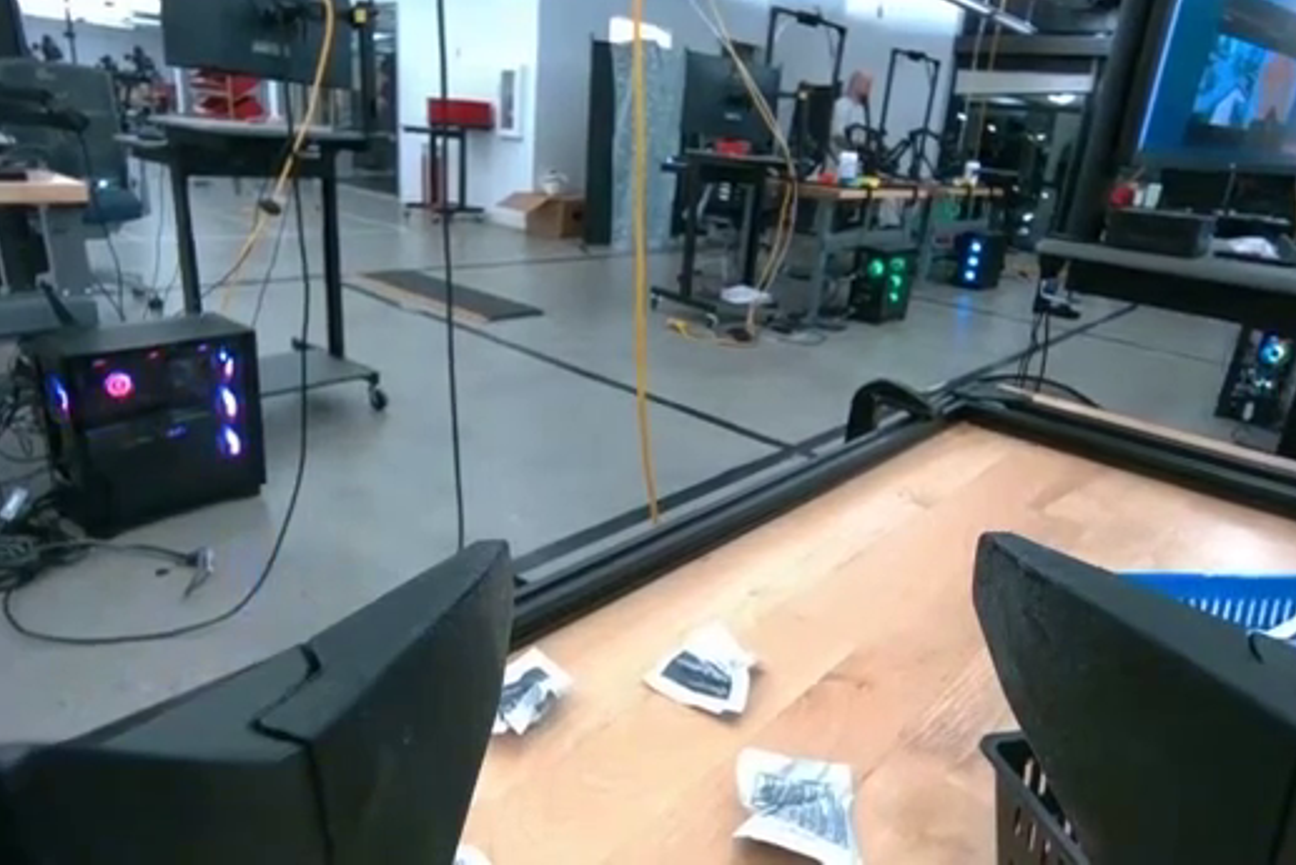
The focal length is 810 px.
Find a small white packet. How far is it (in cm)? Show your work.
Pixel: (793, 791)
Opposite edges: (741, 798), (849, 817)
Span in pixels = √((849 - 741)² + (817 - 798)²) = 110 px
Physical span ≈ 4.1 cm
Depth = focal length × physical span / span in pixels = 810 × 4.1 / 110 = 30.2 cm
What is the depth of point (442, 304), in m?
3.673
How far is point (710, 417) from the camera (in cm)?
260.4
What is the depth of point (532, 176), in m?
4.764
